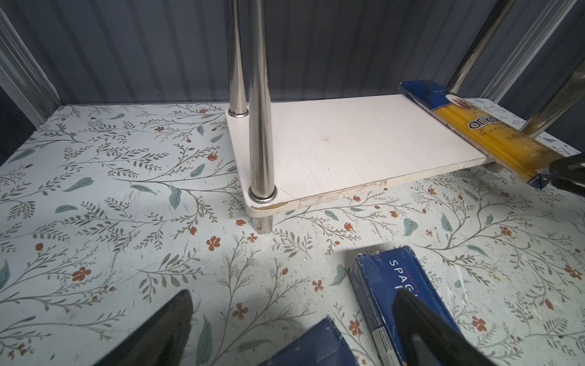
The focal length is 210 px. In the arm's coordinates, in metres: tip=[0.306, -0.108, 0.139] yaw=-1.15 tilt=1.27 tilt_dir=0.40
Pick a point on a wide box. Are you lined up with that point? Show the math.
Wide box: pixel (316, 348)
Where the gripper would land if lowered straight down: (279, 355)
Error right in the image ≈ 0.020 m
Error up in the image ≈ -0.007 m (measured parallel to the ground, though from here the point appears above the landing spot)
Image right, in the arm's axes = (cos(yaw), sin(yaw)) = (cos(-1.15), sin(-1.15)) = (0.408, -0.913)
Image up, in the arm's axes = (-sin(yaw), cos(yaw)) = (0.913, 0.408)
Move = error right × image right + error up × image up = 0.020 × (0.408, -0.913) + (-0.007) × (0.913, 0.408) = (0.002, -0.021) m
New position = tip + move = (0.306, -0.108) + (0.002, -0.021) = (0.308, -0.129) m
Distance to move = √(0.002² + (-0.021)²) = 0.021 m
Lined up (within 0.02 m)? 0.021 ≥ 0.02, so no
